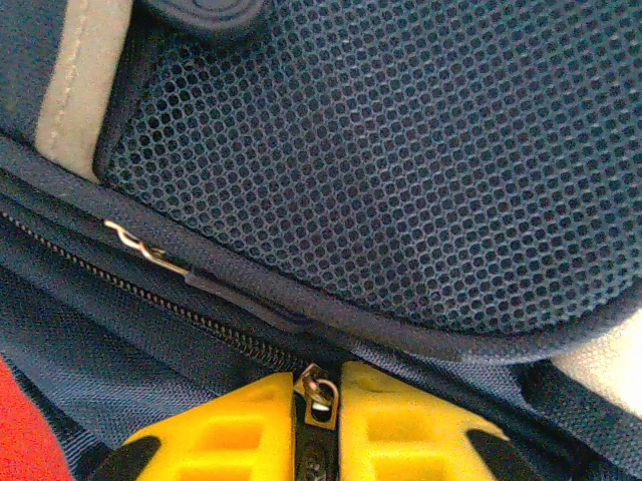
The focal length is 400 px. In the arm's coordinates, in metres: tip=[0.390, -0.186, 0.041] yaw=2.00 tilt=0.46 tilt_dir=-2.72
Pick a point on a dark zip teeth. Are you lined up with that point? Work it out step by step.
Dark zip teeth: at (271, 356)
Spot straight below the gripper: (321, 387)
Offset right in the picture ≈ -0.011 m
Offset up in the picture ≈ 0.008 m
Picture right, in the arm's axes = (cos(yaw), sin(yaw)) = (cos(2.00), sin(2.00)) = (-0.416, 0.909)
Picture up, in the arm's axes = (-sin(yaw), cos(yaw)) = (-0.909, -0.416)
Move = offset right * picture right + offset up * picture up = -0.011 * (-0.416, 0.909) + 0.008 * (-0.909, -0.416) = (-0.003, -0.013) m
New position = tip + move = (0.390, -0.186) + (-0.003, -0.013) = (0.387, -0.199) m
Length of the move = sqrt((-0.003)^2 + (-0.013)^2) = 0.013 m
Lined up (within 0.02 m)? 0.013 < 0.02, so yes
